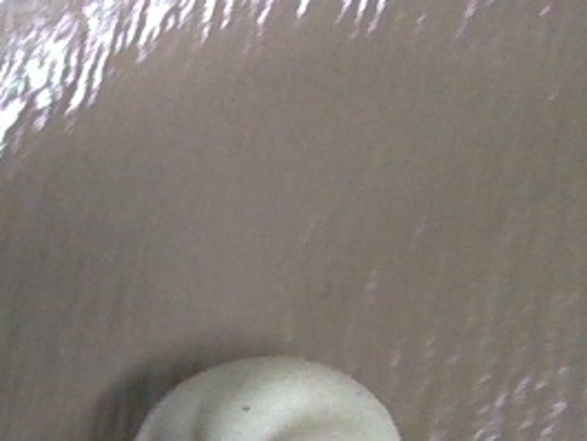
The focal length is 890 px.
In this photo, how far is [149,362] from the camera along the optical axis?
12.8cm

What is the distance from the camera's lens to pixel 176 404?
0.333ft

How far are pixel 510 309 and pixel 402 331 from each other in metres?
0.02

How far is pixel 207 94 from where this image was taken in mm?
143

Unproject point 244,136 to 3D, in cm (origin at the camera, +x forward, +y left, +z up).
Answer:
(14.1, 0.8, 1.3)

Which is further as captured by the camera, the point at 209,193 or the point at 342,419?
the point at 209,193

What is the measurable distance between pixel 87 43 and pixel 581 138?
78mm

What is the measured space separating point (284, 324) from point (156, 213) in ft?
0.09

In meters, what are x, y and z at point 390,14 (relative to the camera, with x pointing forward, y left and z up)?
(0.146, -0.015, 0.032)

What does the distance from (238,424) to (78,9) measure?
0.08 m

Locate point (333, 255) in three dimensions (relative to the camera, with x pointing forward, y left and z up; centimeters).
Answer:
(13.3, -0.6, -0.5)

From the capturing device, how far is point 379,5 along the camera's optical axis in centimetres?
14.7

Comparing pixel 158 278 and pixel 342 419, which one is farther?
pixel 158 278

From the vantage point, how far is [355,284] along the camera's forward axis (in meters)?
0.13

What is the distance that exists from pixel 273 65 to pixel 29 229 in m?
0.05

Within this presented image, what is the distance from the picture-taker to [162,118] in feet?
0.47

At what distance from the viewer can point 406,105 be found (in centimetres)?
14.2

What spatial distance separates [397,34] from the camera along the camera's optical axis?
0.15 metres

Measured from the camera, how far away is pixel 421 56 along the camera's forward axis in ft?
0.47

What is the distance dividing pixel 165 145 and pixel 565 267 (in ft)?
0.21

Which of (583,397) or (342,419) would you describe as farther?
(583,397)
